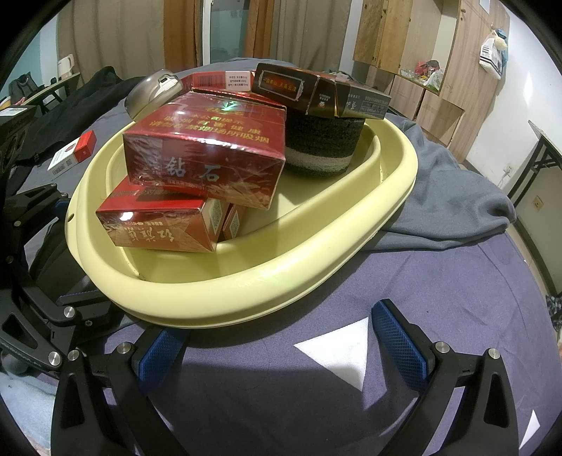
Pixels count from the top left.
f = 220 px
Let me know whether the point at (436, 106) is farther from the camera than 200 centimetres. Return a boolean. false
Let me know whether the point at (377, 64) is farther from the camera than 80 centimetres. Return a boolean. true
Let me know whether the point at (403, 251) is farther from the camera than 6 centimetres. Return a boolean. true
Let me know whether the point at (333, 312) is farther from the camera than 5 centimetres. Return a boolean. true
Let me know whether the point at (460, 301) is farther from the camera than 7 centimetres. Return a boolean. true
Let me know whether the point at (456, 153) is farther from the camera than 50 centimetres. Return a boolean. true
